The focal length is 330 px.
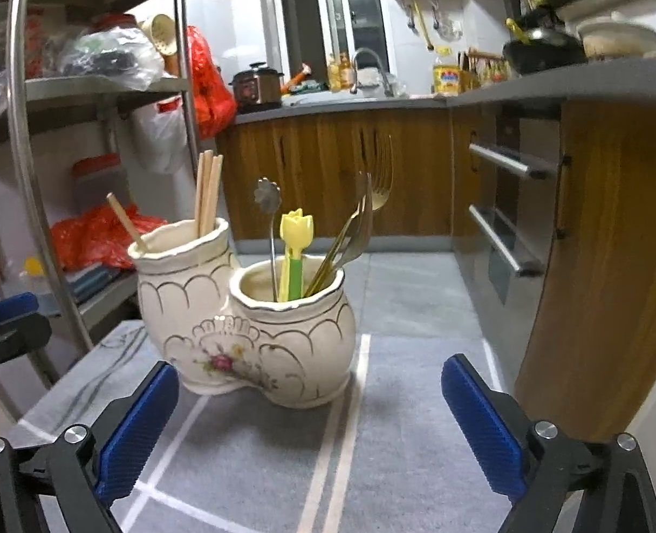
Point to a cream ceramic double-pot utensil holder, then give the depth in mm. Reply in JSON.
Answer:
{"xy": [258, 346], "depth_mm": 213}

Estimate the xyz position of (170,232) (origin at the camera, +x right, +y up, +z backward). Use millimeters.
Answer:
(-137, 30, -267)

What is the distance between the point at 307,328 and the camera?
0.209 m

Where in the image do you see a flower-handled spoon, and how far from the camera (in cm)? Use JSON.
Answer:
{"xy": [267, 191], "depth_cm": 26.3}

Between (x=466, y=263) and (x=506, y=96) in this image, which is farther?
(x=466, y=263)

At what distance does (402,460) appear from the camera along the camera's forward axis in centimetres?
19.0

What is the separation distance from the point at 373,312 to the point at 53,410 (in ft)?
3.777

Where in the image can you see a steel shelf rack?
(26, 130)

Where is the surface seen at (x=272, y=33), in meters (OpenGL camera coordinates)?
(-0.352, 1.579, -1.821)

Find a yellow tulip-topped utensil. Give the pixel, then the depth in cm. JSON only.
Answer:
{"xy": [296, 248], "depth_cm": 24.4}

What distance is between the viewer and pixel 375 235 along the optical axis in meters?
1.723

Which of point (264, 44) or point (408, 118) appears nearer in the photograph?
point (408, 118)

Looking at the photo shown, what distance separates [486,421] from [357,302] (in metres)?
1.283

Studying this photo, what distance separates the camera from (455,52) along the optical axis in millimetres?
1544

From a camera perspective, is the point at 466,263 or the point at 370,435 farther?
the point at 466,263

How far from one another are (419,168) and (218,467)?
156.1 cm

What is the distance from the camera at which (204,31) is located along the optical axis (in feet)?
4.653

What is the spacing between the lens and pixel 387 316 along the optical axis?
4.097ft

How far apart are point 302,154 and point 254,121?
0.308 meters

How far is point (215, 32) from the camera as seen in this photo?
1.519 meters

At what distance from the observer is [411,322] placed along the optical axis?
1.198m
